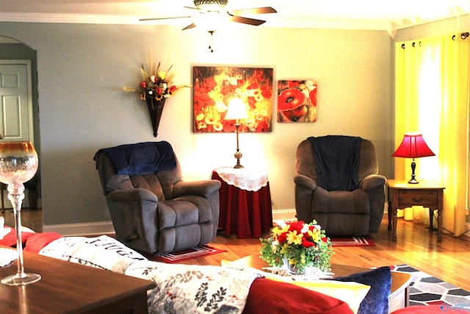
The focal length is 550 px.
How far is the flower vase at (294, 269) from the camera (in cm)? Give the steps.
Edge pixels: (282, 260), (305, 273)
Actual span ≈ 14.6 cm
Span in pixels = √((305 - 282)² + (273 - 260)²) = 26 px
Depth = focal length · actual span / span in pixels = 550 · 14.6 / 26 = 308.8 cm
